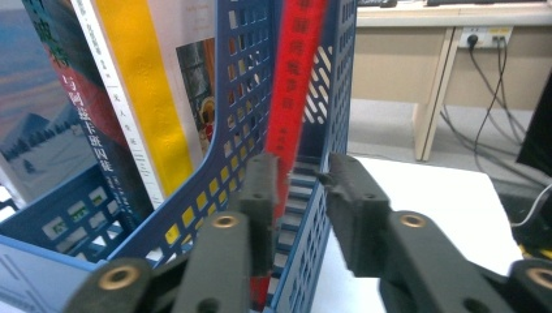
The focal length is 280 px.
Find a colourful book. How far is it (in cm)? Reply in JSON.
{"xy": [52, 16], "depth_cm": 15.4}
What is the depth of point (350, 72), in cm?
27.6
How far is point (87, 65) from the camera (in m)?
0.17
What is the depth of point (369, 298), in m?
0.20
